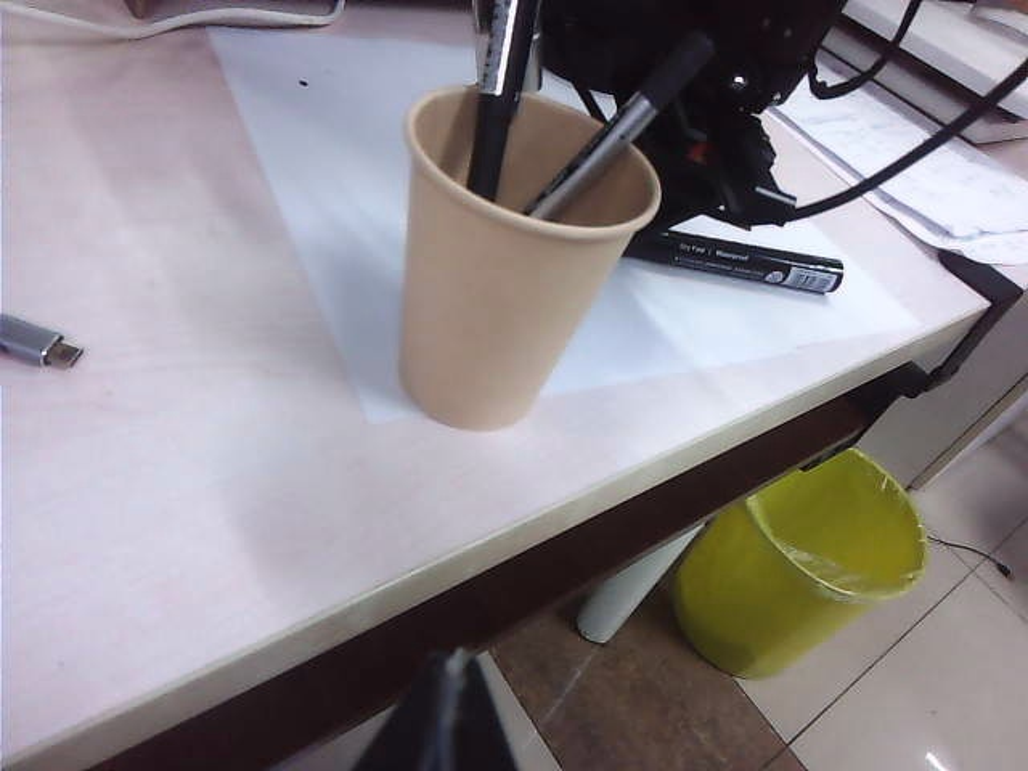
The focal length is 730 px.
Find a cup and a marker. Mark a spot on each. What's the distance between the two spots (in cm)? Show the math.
Cup: at (501, 285), depth ≈ 19.3 cm
Marker: at (686, 60), depth ≈ 20.3 cm
Offset in the image plane ≈ 8.1 cm
Depth offset = 20.3 − 19.3 = 1.0 cm
Straight-line distance = √(offset in the image plane² + depth offset²) = √(8.1² + 1.0²) = 8.2 cm
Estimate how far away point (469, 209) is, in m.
0.18
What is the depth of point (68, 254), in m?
0.26
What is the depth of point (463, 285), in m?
0.20
